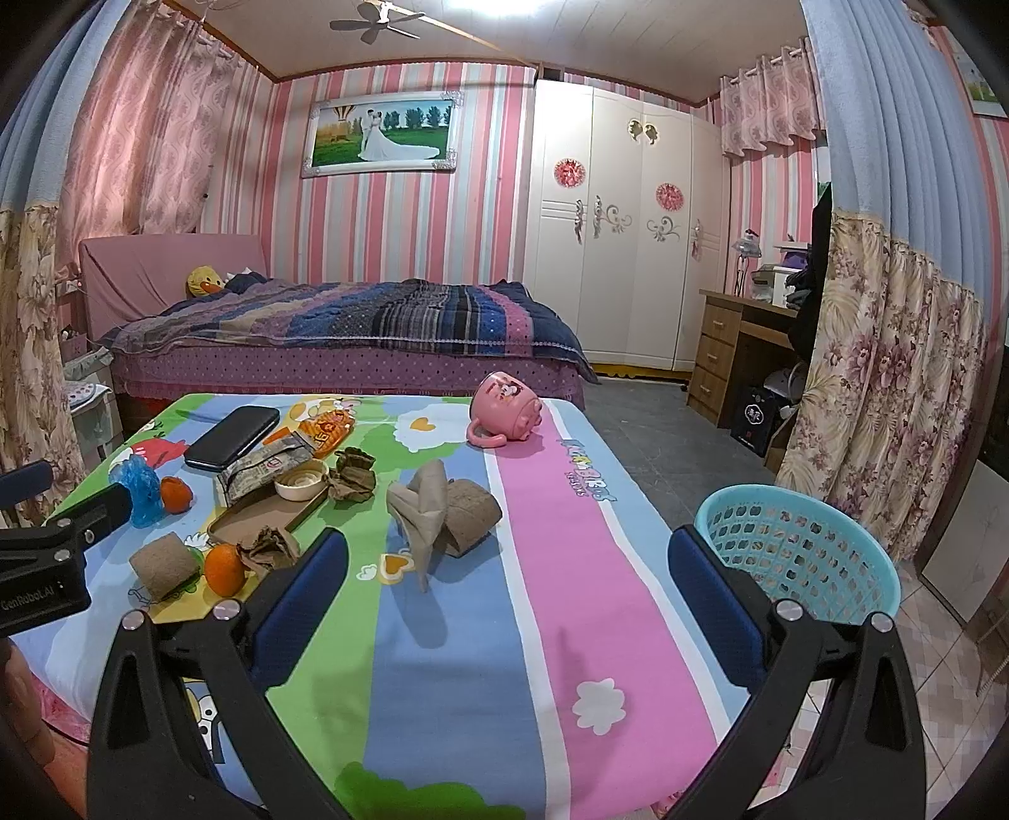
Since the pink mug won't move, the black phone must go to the right in the image to meet it.
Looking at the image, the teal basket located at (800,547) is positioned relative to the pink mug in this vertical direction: down.
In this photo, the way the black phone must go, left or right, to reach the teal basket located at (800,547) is right.
